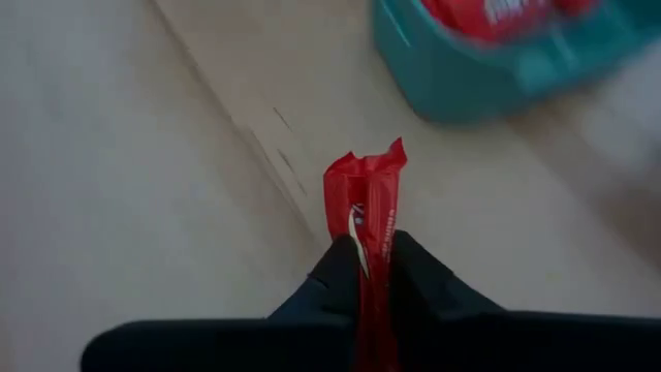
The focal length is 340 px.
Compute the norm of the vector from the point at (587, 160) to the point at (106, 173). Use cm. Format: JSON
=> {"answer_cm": 23}
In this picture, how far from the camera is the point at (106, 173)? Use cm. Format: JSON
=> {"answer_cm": 16}
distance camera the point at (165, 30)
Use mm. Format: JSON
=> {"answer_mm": 190}
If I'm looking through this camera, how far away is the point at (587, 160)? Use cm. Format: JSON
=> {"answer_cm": 16}
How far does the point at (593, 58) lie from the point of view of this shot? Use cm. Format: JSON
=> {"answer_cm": 18}
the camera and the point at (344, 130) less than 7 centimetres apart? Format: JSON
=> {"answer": false}
